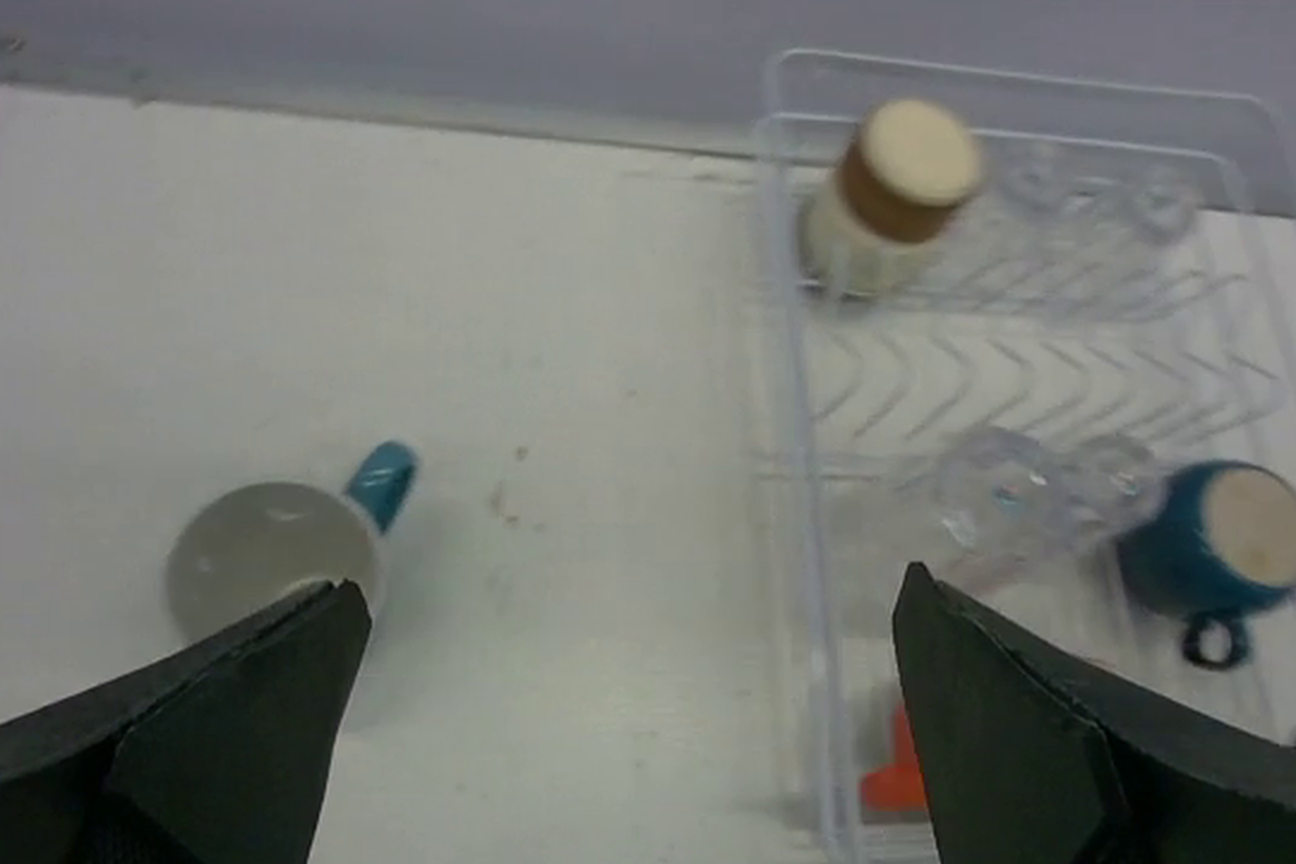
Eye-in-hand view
**Question:** camera to the blue mug located at x=1227, y=550 distance pls
Use centimetres. Answer in JSON.
**Answer:** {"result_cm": 45.9}

**Question:** Depth to the dish rack, please. Use centimetres. Answer in JSON.
**Answer:** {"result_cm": 58.4}

**Question:** Grasp planning: width of the blue mug located at x=1227, y=550? Use centimetres. Answer in JSON.
**Answer:** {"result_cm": 7.0}

